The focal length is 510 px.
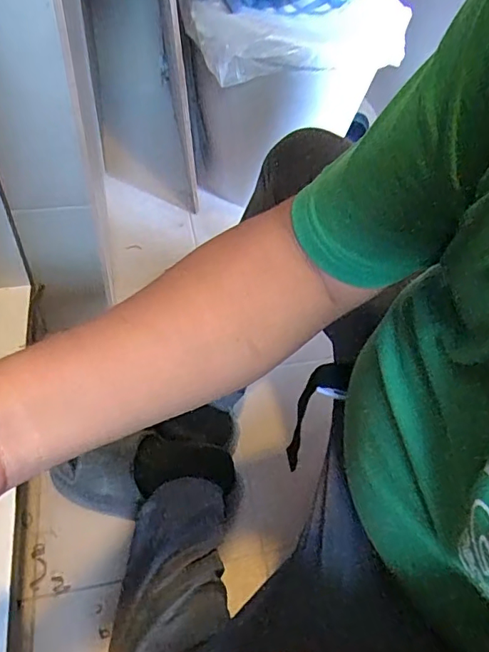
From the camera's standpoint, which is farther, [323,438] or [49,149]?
[49,149]

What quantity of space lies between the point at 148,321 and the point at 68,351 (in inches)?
1.89

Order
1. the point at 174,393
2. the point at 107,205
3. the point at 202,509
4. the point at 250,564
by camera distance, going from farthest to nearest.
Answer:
the point at 107,205 → the point at 250,564 → the point at 202,509 → the point at 174,393

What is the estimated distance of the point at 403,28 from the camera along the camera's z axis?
0.922 metres

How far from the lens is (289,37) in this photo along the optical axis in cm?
79.0

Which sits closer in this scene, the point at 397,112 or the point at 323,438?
the point at 397,112

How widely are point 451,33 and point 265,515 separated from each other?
2.131 ft

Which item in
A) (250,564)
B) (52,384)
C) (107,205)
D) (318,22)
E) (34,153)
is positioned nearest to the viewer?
(52,384)

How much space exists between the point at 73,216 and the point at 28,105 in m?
0.217

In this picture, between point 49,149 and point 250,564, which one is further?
point 49,149

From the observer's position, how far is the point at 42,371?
10.32 inches

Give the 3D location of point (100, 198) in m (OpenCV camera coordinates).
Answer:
(-0.316, -0.279, 1.109)

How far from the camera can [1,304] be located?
818 millimetres

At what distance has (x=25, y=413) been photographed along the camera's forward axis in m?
0.252

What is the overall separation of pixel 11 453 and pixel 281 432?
0.575 meters

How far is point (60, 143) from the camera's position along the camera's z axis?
980 millimetres

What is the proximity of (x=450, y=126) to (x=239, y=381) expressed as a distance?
0.188m

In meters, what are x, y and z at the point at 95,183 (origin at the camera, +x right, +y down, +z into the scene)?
(-0.336, -0.322, 1.141)

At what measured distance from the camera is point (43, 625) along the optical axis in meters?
0.653

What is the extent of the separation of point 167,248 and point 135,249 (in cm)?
7.5

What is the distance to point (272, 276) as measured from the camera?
1.072 ft

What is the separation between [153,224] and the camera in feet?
3.781

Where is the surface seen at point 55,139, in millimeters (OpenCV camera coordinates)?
(-362, -359, 965)
